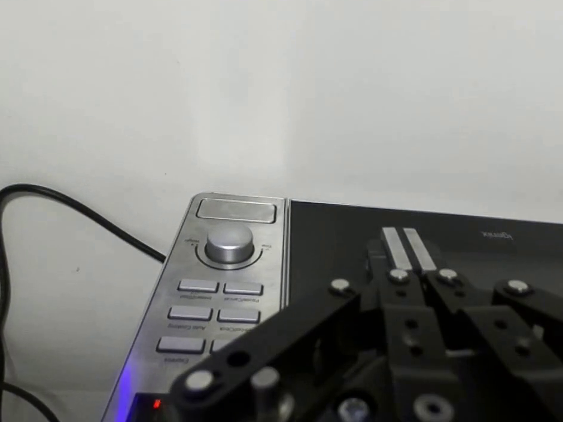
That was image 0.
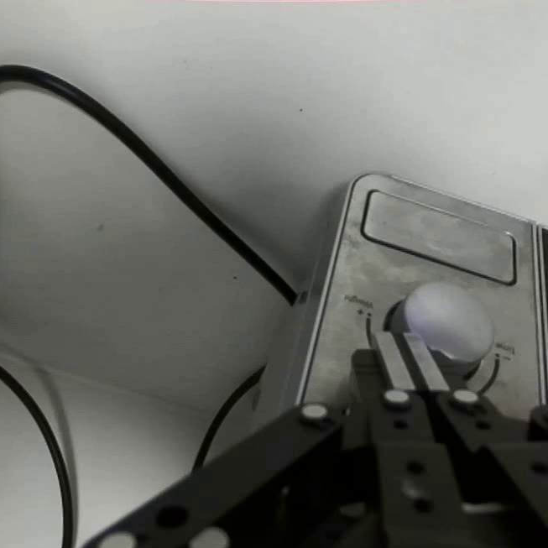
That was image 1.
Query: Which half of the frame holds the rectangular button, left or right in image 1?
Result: right
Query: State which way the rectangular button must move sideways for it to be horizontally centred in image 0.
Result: right
